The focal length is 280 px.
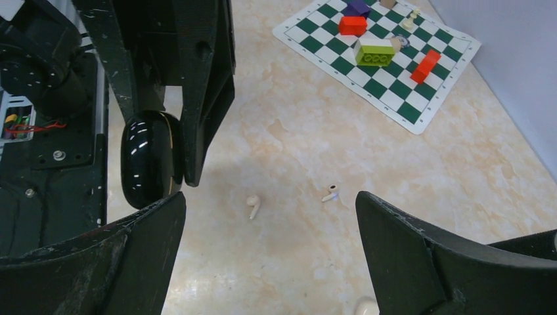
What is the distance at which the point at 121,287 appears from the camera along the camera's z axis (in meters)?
0.086

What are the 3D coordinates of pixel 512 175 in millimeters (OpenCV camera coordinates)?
(398, 28, 479)

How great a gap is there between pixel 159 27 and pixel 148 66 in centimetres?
2.4

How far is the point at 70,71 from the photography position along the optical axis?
1.149 feet

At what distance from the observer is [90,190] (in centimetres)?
35.8

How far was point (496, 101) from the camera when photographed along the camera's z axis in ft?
1.835

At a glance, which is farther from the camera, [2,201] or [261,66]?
[261,66]

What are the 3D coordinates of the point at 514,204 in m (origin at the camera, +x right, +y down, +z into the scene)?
(0.380, 0.073, 0.452)

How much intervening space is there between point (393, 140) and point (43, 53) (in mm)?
478

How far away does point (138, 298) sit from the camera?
0.319ft

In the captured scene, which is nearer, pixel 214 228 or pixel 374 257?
pixel 374 257

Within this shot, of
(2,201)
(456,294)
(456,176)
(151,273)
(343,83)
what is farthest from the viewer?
(343,83)

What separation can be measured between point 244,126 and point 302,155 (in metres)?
0.099

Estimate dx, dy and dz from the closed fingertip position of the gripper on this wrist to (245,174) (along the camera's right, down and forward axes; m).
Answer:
(-0.043, 0.001, 0.254)

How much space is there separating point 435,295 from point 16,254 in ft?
1.350

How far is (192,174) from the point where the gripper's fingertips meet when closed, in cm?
5.3

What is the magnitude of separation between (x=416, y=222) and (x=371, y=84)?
0.466 meters

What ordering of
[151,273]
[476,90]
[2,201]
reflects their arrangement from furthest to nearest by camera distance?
1. [476,90]
2. [2,201]
3. [151,273]

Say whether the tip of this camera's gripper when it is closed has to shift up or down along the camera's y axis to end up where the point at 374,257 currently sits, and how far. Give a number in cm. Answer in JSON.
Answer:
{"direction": "down", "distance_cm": 2.2}

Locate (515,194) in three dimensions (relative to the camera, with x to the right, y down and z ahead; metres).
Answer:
(0.390, 0.058, 0.462)

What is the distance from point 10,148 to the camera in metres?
0.363

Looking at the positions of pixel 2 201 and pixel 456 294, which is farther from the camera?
pixel 2 201

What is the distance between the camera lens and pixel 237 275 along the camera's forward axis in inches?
13.47

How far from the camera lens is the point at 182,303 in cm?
32.0

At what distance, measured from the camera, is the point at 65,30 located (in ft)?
1.030

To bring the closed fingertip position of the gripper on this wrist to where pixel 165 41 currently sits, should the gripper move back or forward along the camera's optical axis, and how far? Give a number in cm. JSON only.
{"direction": "forward", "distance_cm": 2.2}

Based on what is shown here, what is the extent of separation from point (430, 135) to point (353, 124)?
141 mm
